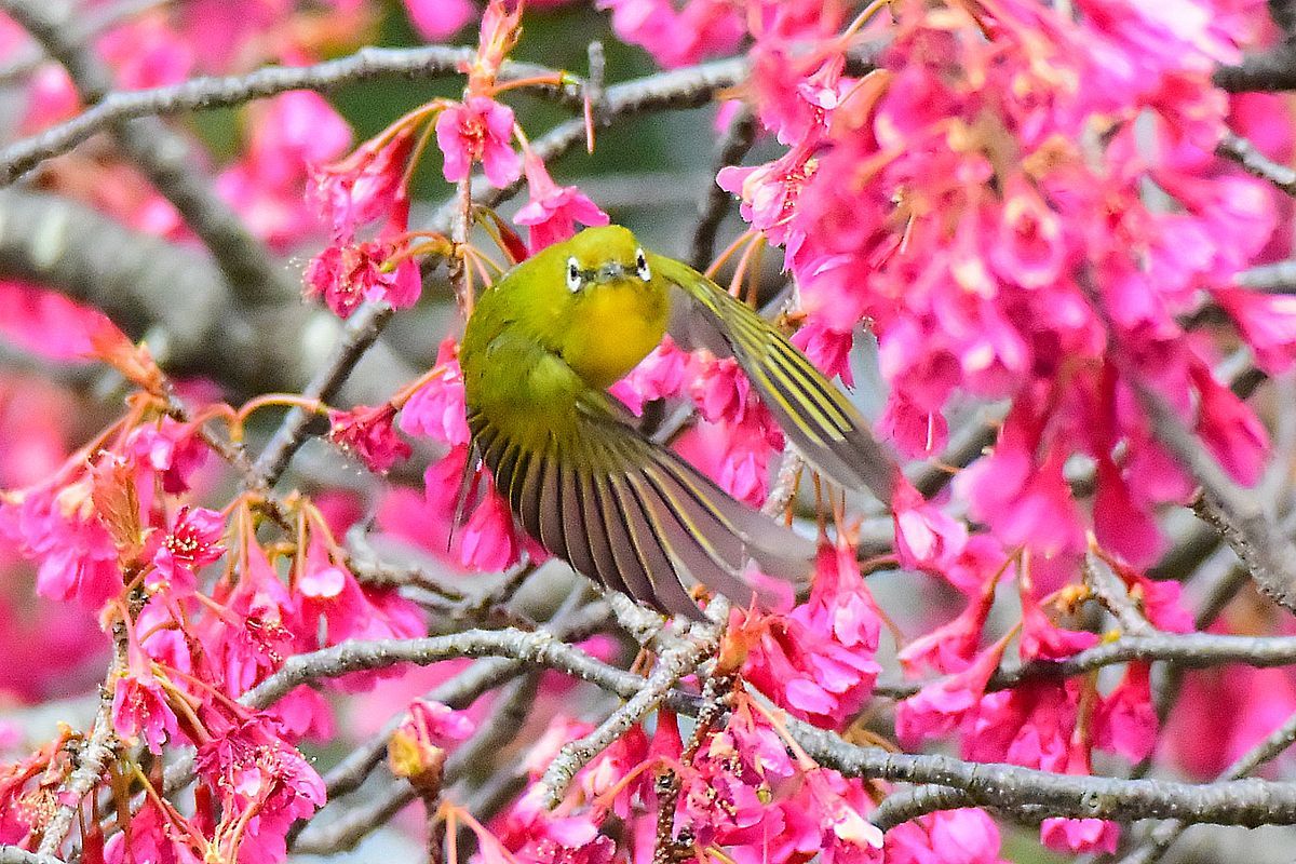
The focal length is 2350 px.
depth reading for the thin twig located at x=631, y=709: 43.9 cm
